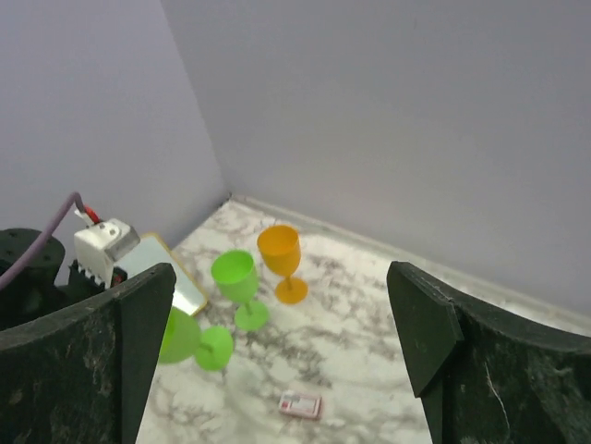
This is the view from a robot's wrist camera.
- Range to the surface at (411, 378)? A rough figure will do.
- 12 cm.
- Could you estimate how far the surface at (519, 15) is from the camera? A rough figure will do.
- 46 cm.
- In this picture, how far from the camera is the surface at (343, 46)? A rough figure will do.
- 62 cm.
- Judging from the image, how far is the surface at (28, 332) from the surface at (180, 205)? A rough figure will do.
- 97 cm.
